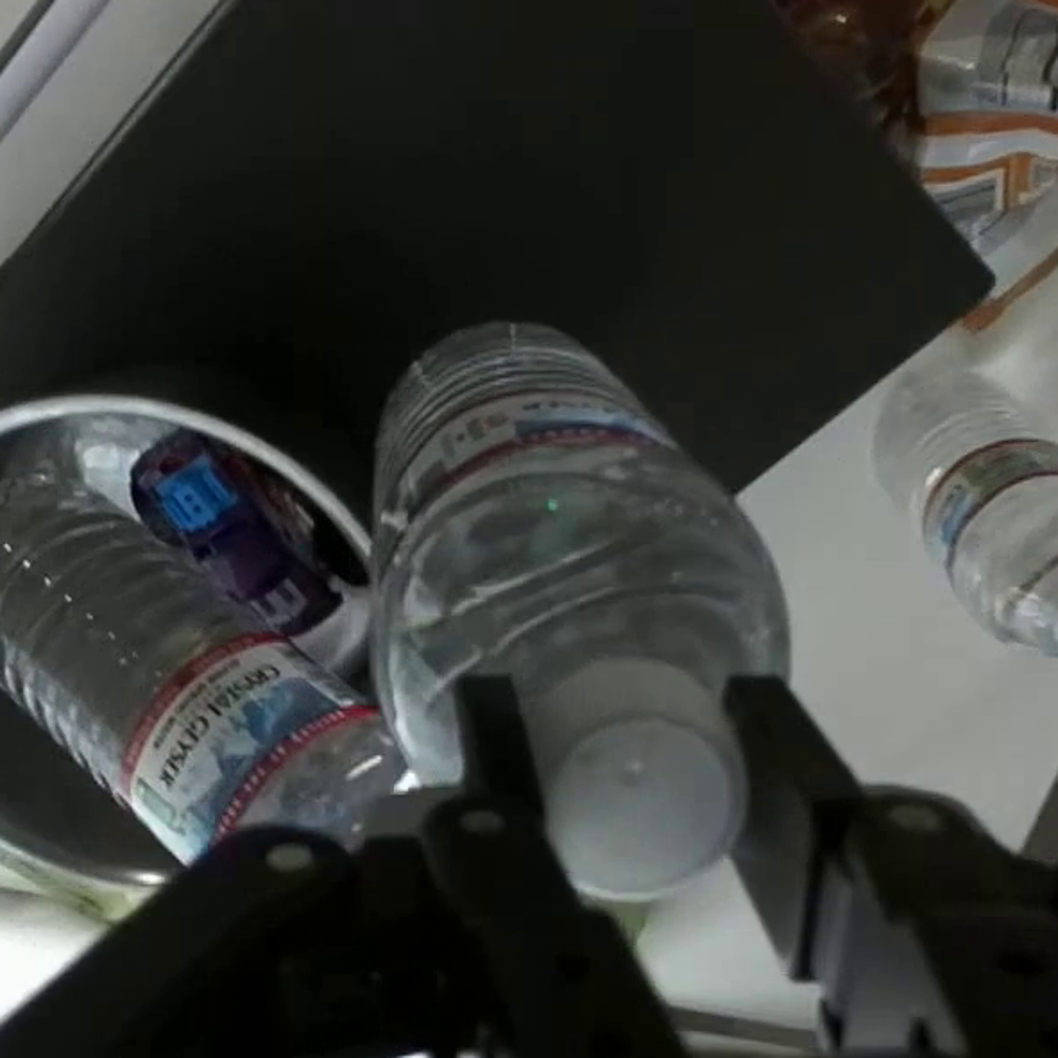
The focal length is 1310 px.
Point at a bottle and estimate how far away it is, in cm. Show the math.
Location: (201, 716)
Edges: (84, 767), (221, 596)
Size in pixels = √((221 - 84)² + (767 - 596)²) = 219 px
True size ≈ 5.7 cm
Depth = focal length · true size / size in pixels = 1310 · 5.7 / 219 = 34.1 cm
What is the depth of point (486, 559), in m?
0.187
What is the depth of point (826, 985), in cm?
13.7
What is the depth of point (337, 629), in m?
0.386
